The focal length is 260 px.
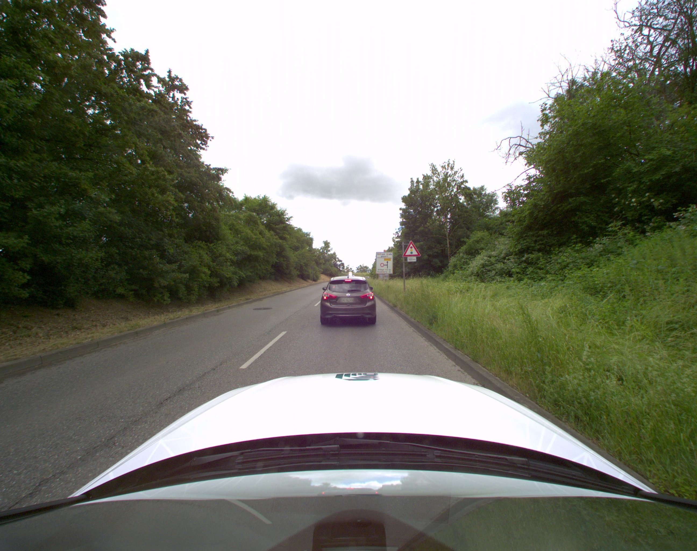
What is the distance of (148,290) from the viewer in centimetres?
1013

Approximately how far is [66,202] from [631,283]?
12.4 meters

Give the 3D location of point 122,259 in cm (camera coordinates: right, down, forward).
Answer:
(-834, -50, 943)

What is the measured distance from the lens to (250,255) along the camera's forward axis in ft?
55.3

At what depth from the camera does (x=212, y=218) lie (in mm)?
15472

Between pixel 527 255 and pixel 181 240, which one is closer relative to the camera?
pixel 181 240

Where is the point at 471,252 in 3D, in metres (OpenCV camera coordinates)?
(11.04, -1.96, 24.38)

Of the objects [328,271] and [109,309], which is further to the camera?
[328,271]

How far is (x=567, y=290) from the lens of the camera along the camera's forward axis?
21.7ft

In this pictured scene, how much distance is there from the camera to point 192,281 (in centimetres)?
1144

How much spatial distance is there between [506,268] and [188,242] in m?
17.4

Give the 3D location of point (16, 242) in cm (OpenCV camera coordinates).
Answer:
(-662, -62, 513)

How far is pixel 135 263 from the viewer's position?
30.8ft

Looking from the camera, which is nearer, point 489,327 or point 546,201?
point 489,327

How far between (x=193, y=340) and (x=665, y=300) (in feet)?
29.8

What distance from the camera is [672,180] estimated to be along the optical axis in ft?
30.3

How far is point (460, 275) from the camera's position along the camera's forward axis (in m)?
19.0

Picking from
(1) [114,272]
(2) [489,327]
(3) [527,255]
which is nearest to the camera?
(2) [489,327]

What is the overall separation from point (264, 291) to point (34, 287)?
564 inches

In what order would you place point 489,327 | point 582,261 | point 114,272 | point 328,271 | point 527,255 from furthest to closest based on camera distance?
point 328,271 → point 527,255 → point 582,261 → point 114,272 → point 489,327

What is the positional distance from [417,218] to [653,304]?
30.0 metres

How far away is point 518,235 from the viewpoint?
15.3 meters

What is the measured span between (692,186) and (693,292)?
438 inches
